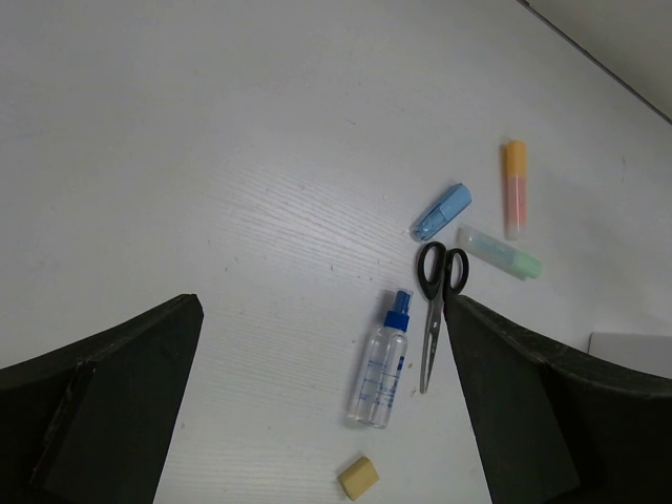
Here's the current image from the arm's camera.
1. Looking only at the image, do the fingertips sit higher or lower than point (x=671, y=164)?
In the image, the fingertips appear lower than point (x=671, y=164).
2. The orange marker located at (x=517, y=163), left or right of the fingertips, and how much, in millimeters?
Compared with the fingertips, the orange marker located at (x=517, y=163) sits off to the side by 218mm to the right.
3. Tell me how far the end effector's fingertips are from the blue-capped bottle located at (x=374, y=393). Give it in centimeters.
The blue-capped bottle located at (x=374, y=393) sits 25.1cm from the gripper's fingertips.
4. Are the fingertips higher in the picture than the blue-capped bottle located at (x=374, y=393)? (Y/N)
Y.
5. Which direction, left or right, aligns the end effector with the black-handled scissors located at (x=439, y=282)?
Compared with the jaws, the black-handled scissors located at (x=439, y=282) is off to the right.
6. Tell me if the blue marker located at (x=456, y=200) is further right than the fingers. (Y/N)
Y
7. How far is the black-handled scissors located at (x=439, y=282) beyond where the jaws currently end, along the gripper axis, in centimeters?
The forward distance from the fingertips along the approach axis to the black-handled scissors located at (x=439, y=282) is 17.1cm.
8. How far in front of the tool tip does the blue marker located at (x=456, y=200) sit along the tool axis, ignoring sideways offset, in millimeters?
In the gripper's forward direction, the gap from the tips to the blue marker located at (x=456, y=200) measures 244mm.
